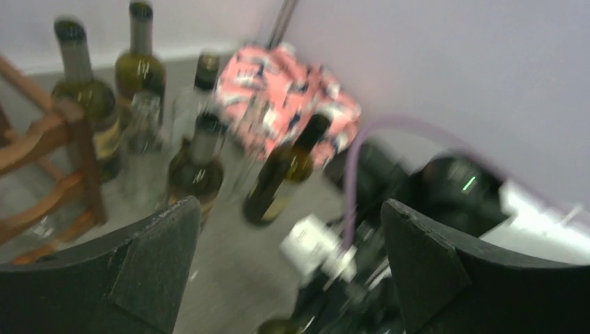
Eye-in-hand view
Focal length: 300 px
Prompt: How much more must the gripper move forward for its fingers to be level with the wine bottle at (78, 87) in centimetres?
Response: 23.8

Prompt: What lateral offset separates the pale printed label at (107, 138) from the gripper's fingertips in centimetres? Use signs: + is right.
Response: -27.8

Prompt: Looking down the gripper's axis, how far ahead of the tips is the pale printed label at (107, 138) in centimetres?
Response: 23.9

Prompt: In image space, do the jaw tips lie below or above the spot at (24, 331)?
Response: Above.

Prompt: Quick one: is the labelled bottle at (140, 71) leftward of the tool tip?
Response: Yep.

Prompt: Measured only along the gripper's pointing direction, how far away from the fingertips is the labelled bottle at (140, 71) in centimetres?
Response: 31.7

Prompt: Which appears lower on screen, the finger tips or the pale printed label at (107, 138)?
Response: The finger tips.

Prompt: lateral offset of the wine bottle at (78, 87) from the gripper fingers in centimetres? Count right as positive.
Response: -27.0

